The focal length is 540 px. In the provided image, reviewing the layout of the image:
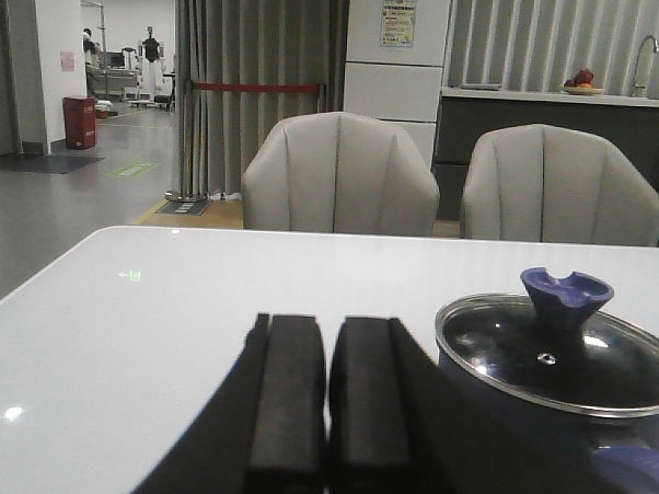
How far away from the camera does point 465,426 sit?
0.260 ft

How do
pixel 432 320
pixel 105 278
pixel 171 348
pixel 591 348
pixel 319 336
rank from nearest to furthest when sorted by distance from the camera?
pixel 319 336 → pixel 591 348 → pixel 171 348 → pixel 432 320 → pixel 105 278

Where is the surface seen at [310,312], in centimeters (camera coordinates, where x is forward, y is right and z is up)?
(62.5, -2.2, -7.6)

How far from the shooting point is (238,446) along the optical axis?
7.4 centimetres

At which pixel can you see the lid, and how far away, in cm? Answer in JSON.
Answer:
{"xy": [556, 356], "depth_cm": 35.9}

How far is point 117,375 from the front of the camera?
48.9 cm

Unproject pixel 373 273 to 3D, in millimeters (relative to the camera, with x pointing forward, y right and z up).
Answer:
(762, 63, -37)

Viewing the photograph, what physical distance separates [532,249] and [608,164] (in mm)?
599

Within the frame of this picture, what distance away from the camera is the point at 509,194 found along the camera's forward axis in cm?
136.4

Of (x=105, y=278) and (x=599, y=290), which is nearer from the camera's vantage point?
(x=599, y=290)

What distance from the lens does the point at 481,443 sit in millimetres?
75

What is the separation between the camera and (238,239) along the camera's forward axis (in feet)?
2.850

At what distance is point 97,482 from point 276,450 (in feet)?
1.143

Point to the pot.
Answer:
(541, 444)

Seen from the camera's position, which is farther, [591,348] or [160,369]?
[160,369]

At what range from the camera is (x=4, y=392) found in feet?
1.497

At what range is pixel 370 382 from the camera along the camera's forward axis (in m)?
0.097

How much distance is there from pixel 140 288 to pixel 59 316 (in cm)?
10.2
